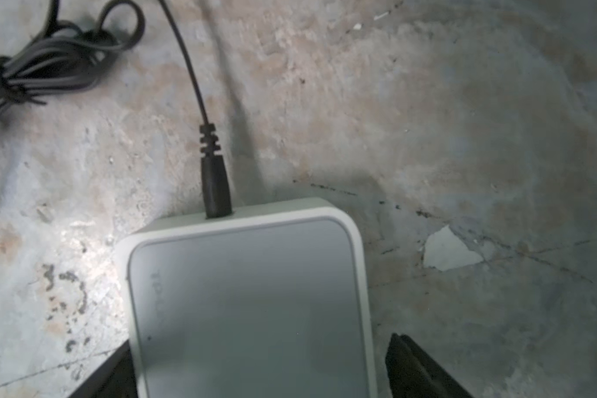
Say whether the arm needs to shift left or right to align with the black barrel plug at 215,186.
left
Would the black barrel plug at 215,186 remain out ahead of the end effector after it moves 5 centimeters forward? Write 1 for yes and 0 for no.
0
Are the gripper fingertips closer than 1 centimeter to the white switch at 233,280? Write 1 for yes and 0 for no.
0
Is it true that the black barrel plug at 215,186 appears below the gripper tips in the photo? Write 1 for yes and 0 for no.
0
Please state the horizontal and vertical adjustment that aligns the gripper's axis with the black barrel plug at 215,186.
1.4 centimeters to the left and 4.7 centimeters up
